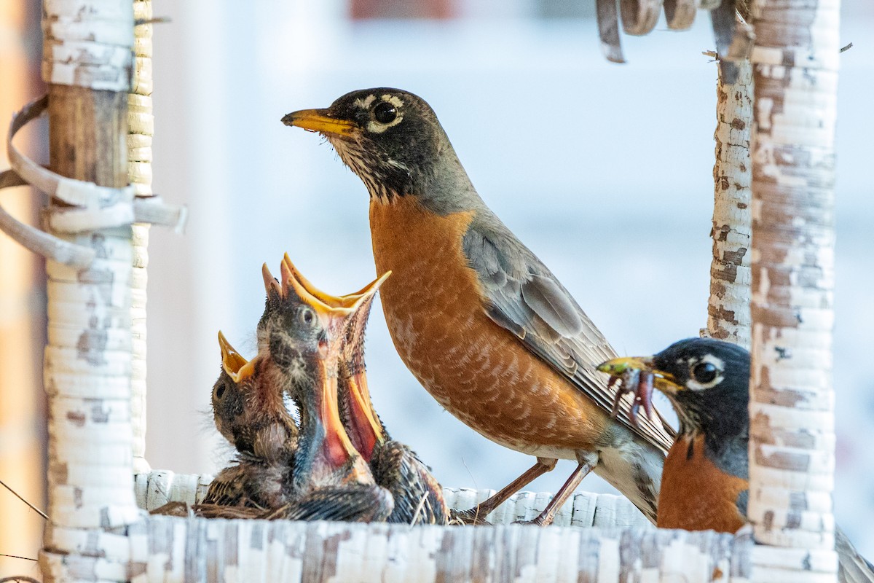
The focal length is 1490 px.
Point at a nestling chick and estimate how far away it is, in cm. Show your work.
Location: (368, 422)
Opposite edges: (287, 254), (418, 522)
Apparent span = sqrt((418 - 287)**2 + (522 - 254)**2) = 298 px
True span ~ 10.9 cm
Depth = focal length * true span / apparent span = 1490 * 10.9 / 298 = 54.5 cm
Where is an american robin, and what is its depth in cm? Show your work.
Location: (481, 305)
Opposite edges: (338, 99), (650, 518)
Apparent span = sqrt((650 - 338)**2 + (518 - 99)**2) = 522 px
True span ~ 22.0 cm
Depth = focal length * true span / apparent span = 1490 * 22.0 / 522 = 62.8 cm
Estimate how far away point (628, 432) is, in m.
0.635
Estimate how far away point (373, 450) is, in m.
0.549
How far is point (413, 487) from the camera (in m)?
0.529
